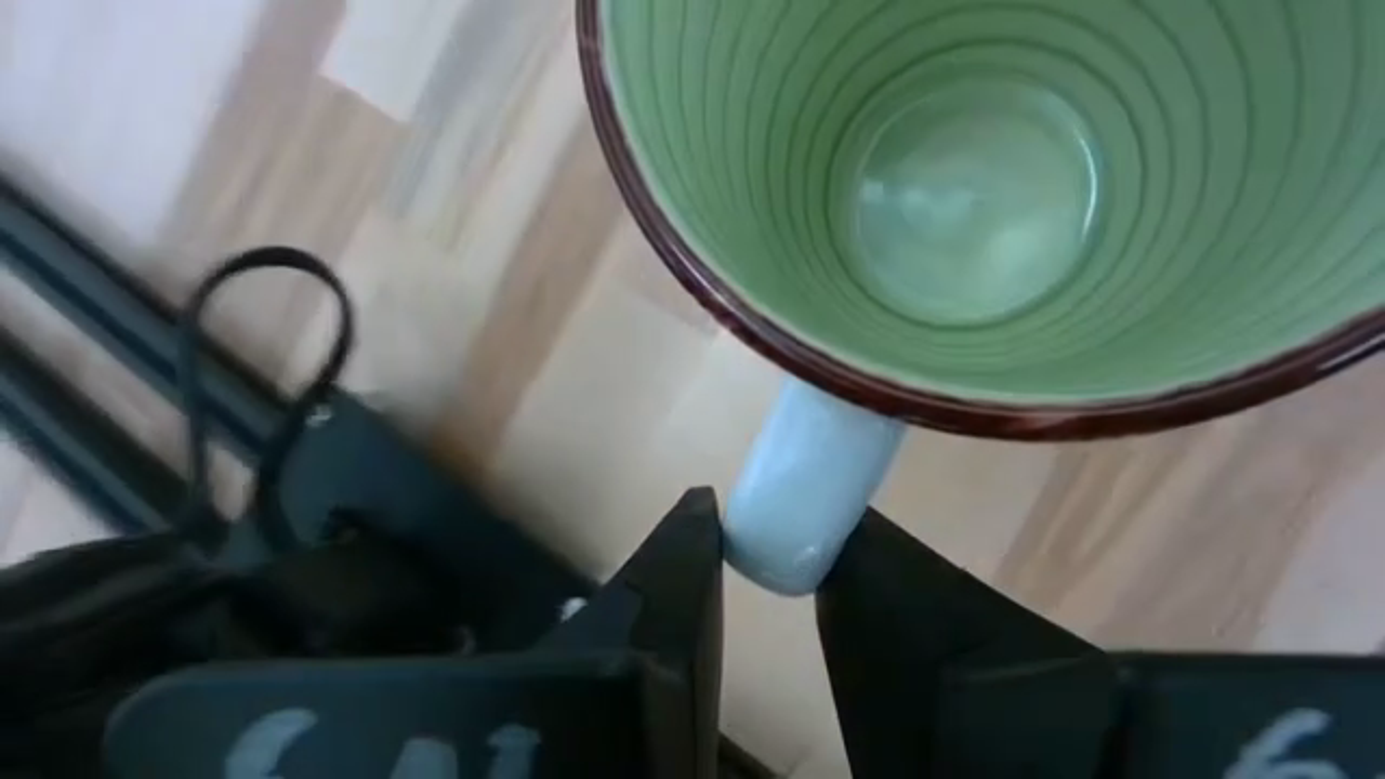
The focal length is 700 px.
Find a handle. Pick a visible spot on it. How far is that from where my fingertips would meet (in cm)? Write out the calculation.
Where the fingertips would meet: at (764, 519), depth ≈ 11.0 cm
Handle: at (825, 446), depth ≈ 8.4 cm
Forward = object depth − fingertip depth = 8.4 − 11.0 = -2.6 cm
Right of the fingertips ≈ 0.5 cm
Down from the fingertips ≈ -1.3 cm
Total distance = √(forward² + right² + down²) = √((-2.6)² + 0.5² + (-1.3)²) = 2.9 cm
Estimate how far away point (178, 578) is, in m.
0.13
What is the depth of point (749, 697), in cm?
20.6
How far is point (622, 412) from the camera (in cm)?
21.7
